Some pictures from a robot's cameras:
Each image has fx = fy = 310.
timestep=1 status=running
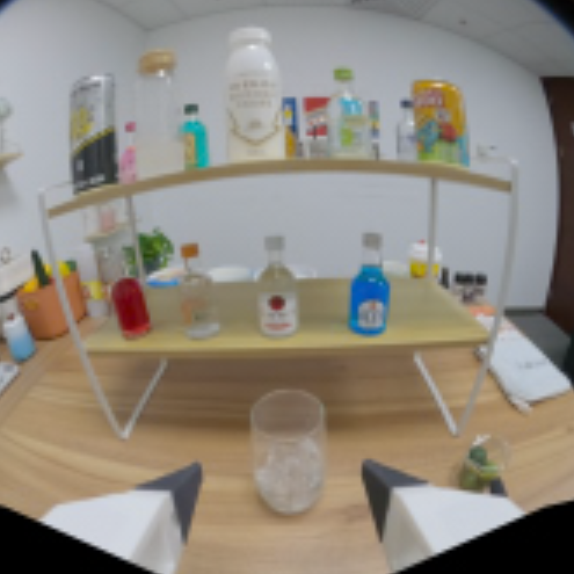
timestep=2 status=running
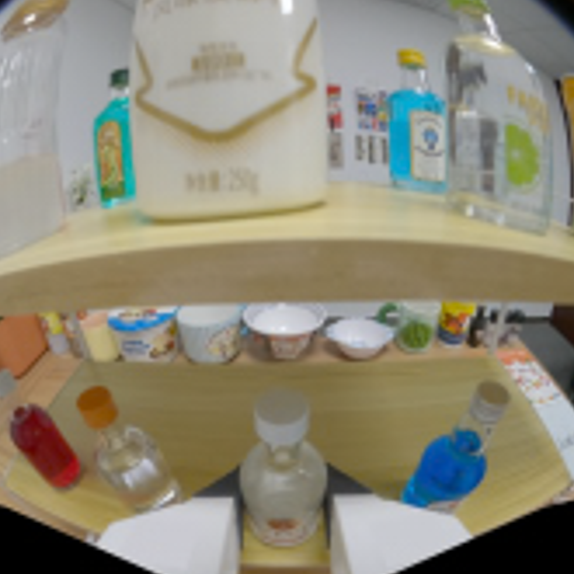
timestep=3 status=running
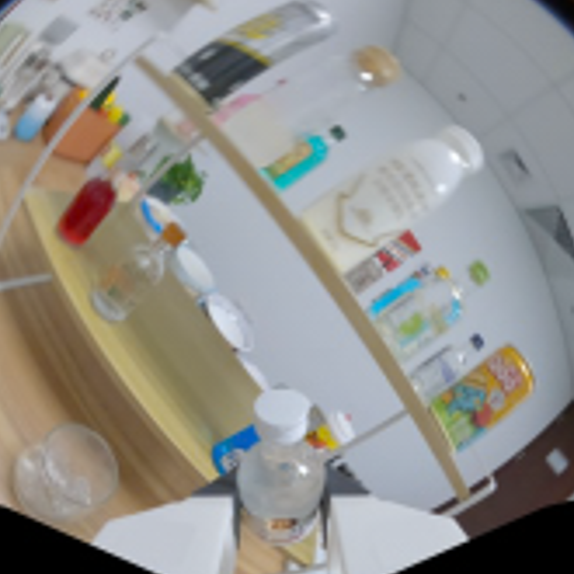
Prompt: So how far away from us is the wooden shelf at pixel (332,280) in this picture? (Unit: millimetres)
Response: Around 172 mm.

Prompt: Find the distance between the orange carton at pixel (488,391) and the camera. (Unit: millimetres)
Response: 186 mm, roughly.

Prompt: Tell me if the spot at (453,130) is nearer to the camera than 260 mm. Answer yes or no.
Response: yes

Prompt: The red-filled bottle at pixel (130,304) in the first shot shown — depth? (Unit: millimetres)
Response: It's about 299 mm away.

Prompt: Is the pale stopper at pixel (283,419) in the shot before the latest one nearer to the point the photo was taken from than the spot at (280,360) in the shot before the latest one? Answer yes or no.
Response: yes

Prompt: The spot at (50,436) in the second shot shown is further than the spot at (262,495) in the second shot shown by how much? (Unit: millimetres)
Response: Looks like 25 mm.

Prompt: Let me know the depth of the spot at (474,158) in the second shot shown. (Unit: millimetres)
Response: Around 67 mm.

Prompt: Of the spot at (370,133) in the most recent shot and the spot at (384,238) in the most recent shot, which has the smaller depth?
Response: That's the spot at (384,238) in the most recent shot.

